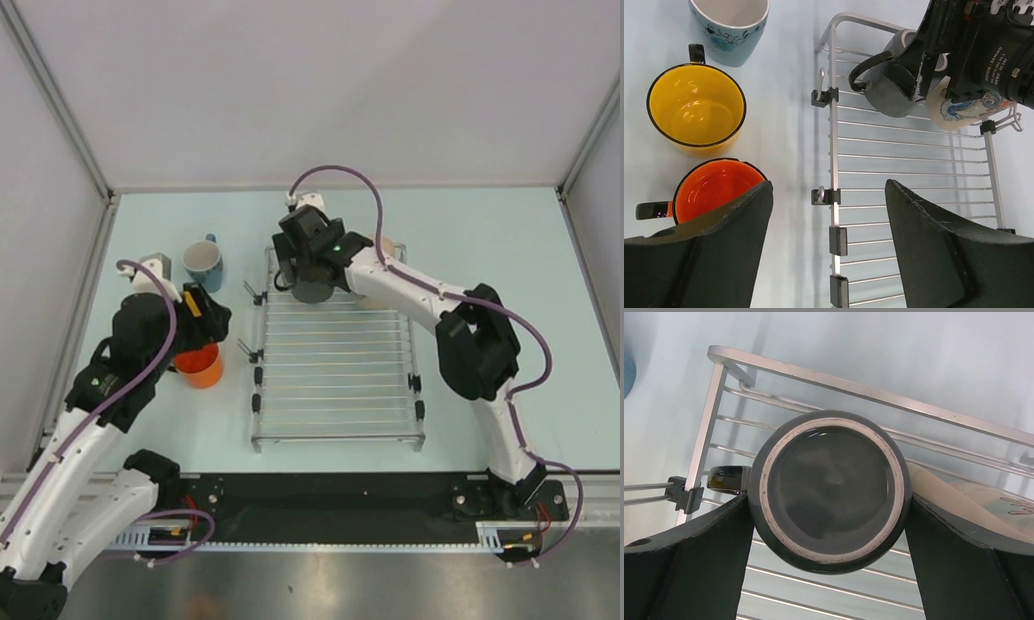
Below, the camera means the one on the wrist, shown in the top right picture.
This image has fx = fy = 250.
the yellow mug seen at column 695, row 105 L/R:
left
sideways alignment to the orange mug seen at column 714, row 189 (cm):
left by 14.1
